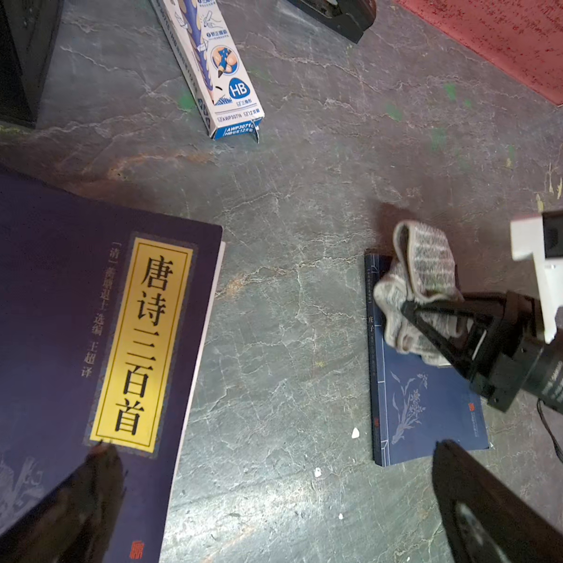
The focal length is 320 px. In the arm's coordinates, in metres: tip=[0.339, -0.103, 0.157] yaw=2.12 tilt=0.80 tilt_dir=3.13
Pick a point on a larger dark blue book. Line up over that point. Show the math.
Larger dark blue book: at (23, 345)
Where the gripper would land: (177, 392)
Error right in the picture ≈ -0.080 m
Error up in the picture ≈ 0.032 m
Picture right, in the arm's axes = (cos(yaw), sin(yaw)) = (cos(2.12), sin(2.12)) = (-0.522, 0.853)
Picture up, in the arm's axes = (-sin(yaw), cos(yaw)) = (-0.853, -0.522)
Move = error right × picture right + error up × picture up = -0.080 × (-0.522, 0.853) + 0.032 × (-0.853, -0.522) = (0.014, -0.085) m
Goal = tip + move = (0.339, -0.103) + (0.014, -0.085) = (0.353, -0.188) m
Length of the move = √(0.014² + (-0.085)²) = 0.086 m
Lined up before the move (within 0.02 m)? 0.086 ≥ 0.02, so no
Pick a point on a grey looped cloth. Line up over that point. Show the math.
Grey looped cloth: at (420, 278)
Where the gripper would land: (177, 392)
Error right in the picture ≈ 0.209 m
Error up in the picture ≈ 0.088 m
Picture right, in the arm's axes = (cos(yaw), sin(yaw)) = (cos(2.12), sin(2.12)) = (-0.522, 0.853)
Picture up, in the arm's axes = (-sin(yaw), cos(yaw)) = (-0.853, -0.522)
Move = error right × picture right + error up × picture up = 0.209 × (-0.522, 0.853) + 0.088 × (-0.853, -0.522) = (-0.184, 0.132) m
Goal = tip + move = (0.339, -0.103) + (-0.184, 0.132) = (0.155, 0.029) m
Length of the move = √((-0.184)² + 0.132²) = 0.226 m
Lined up before the move (within 0.02 m)? 0.226 ≥ 0.02, so no
